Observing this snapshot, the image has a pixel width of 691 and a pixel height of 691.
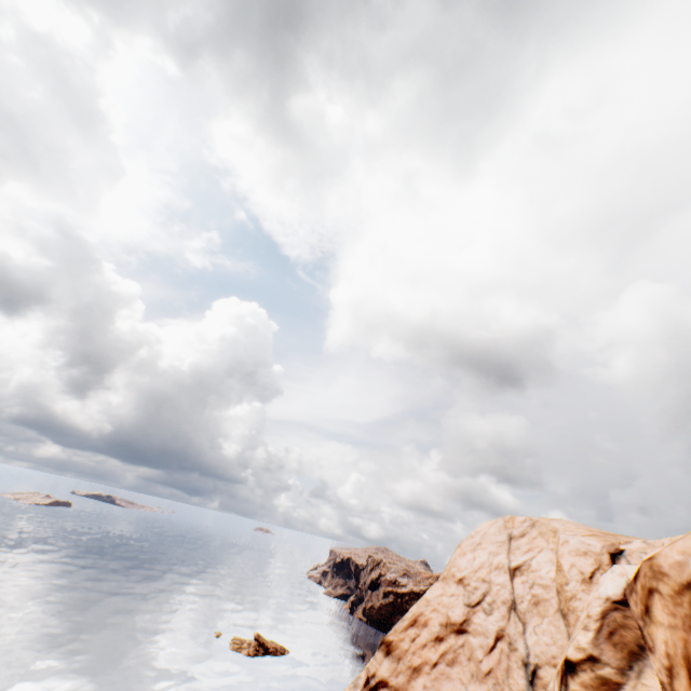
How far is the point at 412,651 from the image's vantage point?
3906 cm

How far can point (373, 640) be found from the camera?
78.2m

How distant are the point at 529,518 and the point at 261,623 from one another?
6250cm

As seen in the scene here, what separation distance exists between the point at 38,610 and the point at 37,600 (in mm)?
4736

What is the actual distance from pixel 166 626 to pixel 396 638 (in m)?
43.8

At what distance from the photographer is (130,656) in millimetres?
47562

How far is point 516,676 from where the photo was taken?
30.1 metres

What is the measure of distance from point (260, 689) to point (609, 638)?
52.0 metres

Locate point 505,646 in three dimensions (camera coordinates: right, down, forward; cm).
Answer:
(1515, 2842, 3266)

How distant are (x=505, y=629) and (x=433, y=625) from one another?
30.2 feet

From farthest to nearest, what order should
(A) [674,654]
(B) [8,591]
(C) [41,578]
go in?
(C) [41,578], (B) [8,591], (A) [674,654]

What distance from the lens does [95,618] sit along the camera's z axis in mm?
56844

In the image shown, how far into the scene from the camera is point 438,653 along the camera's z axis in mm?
37031

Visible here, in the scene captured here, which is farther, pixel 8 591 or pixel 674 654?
pixel 8 591

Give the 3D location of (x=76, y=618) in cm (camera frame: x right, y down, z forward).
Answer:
(-4303, 4355, 5519)

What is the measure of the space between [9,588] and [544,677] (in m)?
82.8

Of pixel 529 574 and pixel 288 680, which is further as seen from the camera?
pixel 288 680

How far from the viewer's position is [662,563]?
10.8 meters

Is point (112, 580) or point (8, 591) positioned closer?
point (8, 591)

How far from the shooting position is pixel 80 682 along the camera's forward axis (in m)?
39.6

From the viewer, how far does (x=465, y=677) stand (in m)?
33.3

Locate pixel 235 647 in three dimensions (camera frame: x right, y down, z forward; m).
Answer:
(-18.19, 50.09, 57.34)

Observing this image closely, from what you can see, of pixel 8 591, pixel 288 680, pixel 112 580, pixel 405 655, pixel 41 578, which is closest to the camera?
pixel 405 655
